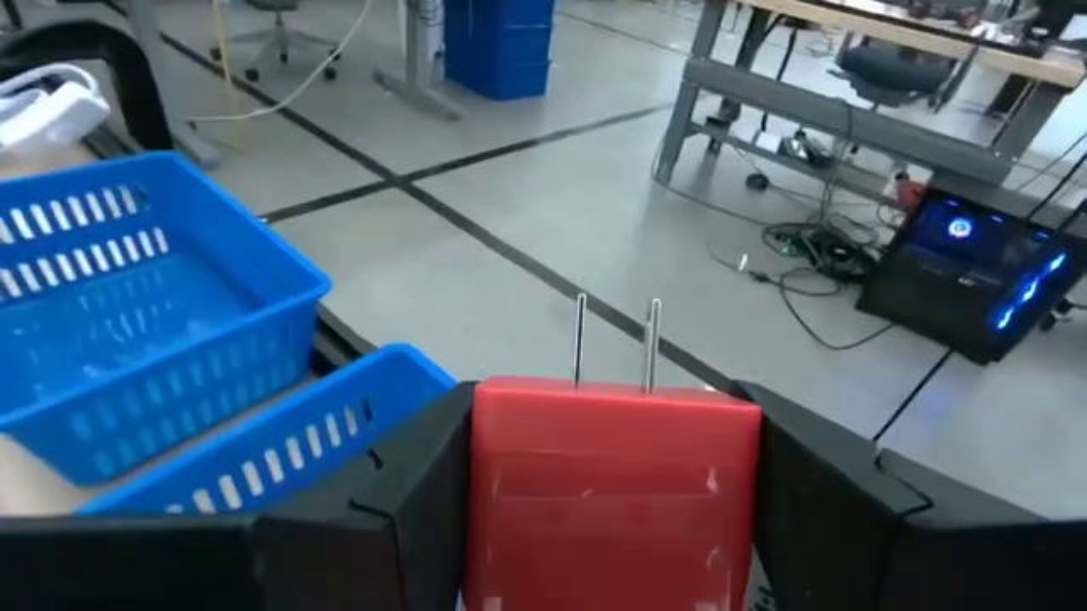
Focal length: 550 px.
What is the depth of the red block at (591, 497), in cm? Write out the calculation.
Actual span ~ 4.2 cm
Edge pixels: (471, 493), (752, 503)
Span in the image = sqrt((752 - 471)**2 + (503 - 493)**2) = 281 px
Distance = focal length * actual span / span in the image = 550 * 4.2 / 281 = 8.2 cm
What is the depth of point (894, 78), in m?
2.398
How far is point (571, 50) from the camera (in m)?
3.895
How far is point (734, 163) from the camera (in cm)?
283.6
